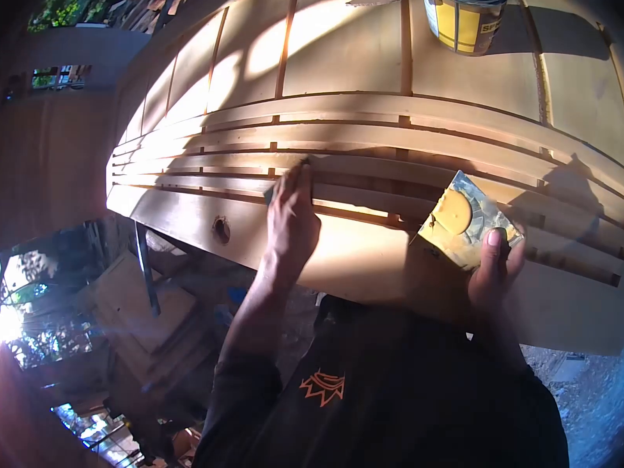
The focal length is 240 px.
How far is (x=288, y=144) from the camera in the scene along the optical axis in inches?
15.17

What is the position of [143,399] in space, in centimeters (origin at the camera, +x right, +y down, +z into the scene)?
(-162.0, 153.3, 142.6)

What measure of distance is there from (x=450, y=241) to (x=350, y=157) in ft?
0.61

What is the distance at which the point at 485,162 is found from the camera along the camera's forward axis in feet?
0.81

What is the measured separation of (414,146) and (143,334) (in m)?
2.42

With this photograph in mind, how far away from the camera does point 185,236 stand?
0.57 metres

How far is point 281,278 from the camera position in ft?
0.95

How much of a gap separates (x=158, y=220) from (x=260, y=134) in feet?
1.59

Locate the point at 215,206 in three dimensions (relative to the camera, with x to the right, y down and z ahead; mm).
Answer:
(-208, -60, 489)

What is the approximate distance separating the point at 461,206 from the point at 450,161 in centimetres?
9.9

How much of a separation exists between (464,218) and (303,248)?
0.641 ft

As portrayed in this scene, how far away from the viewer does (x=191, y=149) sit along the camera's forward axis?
51.4cm

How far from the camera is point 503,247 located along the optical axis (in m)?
0.20

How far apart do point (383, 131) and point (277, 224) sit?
192mm

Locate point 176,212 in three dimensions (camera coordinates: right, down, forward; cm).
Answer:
(-36.6, -6.1, 57.7)

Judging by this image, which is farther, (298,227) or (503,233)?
(298,227)

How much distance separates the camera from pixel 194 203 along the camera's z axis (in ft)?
1.73

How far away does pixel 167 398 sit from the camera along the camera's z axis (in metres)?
1.57

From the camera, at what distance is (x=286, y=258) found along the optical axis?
0.29m
